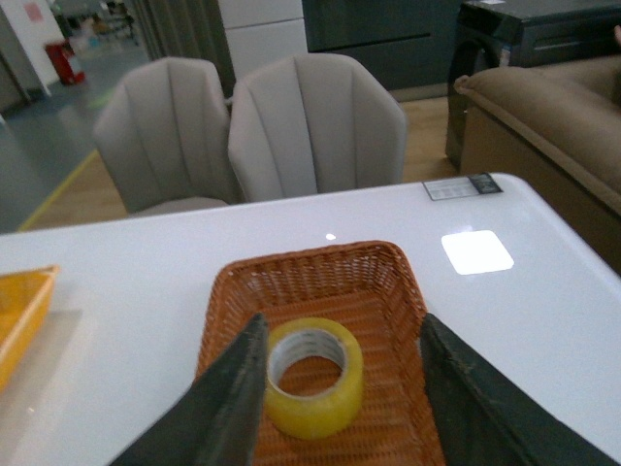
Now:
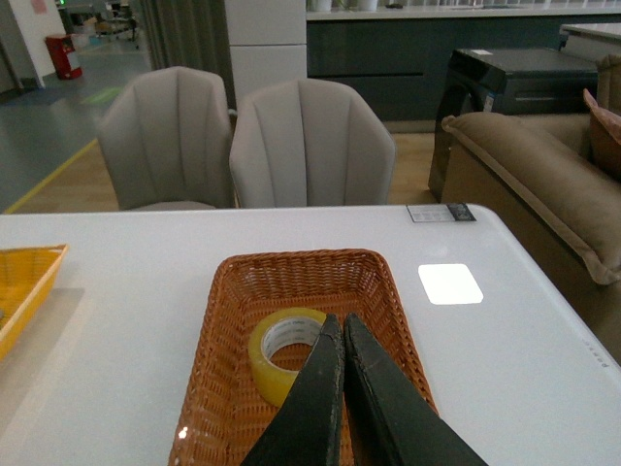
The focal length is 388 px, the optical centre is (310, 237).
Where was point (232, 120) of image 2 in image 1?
[229, 109]
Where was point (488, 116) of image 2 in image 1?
[505, 72]
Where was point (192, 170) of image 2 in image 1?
[196, 165]
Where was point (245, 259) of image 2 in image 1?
[245, 265]
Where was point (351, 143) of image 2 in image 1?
[357, 118]
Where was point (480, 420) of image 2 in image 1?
hidden
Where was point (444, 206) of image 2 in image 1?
[465, 178]
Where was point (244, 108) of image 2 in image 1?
[238, 94]
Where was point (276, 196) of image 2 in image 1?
[283, 184]
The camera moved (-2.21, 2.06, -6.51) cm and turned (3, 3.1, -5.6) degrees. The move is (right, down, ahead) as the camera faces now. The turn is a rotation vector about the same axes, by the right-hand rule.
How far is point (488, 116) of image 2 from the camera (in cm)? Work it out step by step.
In image 1: (505, 72)
Lens distortion: small
Without the rotation = (505, 72) rotated by (-3, -3.1, 5.6) degrees = (489, 117)
Shift in x = 489 - 488 = 1 px, too small to triangulate
Depth by eye ≈ 145.7 cm
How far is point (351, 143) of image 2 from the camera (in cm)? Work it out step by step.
In image 1: (357, 118)
Lens distortion: small
Without the rotation = (357, 118) rotated by (-3, -3.1, 5.6) degrees = (345, 144)
Shift in x = 345 - 351 = -6 px, too small to triangulate
Depth by eye ≈ 107.9 cm
